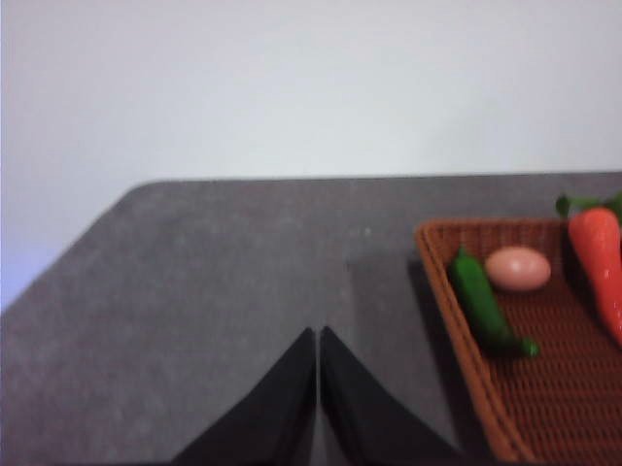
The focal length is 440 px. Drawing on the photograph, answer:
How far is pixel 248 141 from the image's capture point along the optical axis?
28.66 inches

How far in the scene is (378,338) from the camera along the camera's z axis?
0.396m

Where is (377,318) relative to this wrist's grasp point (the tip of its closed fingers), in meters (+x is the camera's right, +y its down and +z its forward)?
(0.055, 0.052, 0.296)

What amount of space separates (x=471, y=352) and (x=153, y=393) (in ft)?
0.788

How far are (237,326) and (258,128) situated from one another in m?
0.401

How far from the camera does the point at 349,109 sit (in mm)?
706

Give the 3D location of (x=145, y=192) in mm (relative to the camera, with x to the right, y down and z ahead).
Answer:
(-282, -67, 721)

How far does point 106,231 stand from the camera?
59.5cm

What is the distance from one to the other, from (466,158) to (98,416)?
642 millimetres

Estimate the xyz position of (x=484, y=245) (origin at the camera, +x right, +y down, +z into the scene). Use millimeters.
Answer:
(171, 12, 457)

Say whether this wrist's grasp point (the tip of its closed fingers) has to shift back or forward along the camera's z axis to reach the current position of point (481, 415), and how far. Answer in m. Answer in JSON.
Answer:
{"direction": "forward", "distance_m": 0.124}

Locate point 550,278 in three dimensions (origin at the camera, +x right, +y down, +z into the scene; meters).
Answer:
(0.236, 0.045, 0.450)

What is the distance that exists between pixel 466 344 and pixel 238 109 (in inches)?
21.30

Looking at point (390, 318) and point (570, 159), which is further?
point (570, 159)

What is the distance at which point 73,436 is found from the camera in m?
0.312

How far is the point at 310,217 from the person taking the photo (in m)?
0.617

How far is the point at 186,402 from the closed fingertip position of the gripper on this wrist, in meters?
0.258

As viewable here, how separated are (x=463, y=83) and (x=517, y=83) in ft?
0.277

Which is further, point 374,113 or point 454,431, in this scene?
point 374,113

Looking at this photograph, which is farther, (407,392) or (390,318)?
(390,318)

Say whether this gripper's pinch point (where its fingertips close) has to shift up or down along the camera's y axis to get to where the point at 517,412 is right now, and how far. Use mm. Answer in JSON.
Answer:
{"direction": "down", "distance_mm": 96}

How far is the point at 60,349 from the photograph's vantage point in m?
0.393

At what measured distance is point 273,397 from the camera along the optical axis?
8.5cm

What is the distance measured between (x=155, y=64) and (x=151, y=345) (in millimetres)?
466

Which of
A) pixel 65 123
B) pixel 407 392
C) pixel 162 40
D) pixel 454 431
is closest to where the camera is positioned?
pixel 454 431

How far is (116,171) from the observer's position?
2.453ft

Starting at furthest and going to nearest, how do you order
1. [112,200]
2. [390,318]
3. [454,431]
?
1. [112,200]
2. [390,318]
3. [454,431]
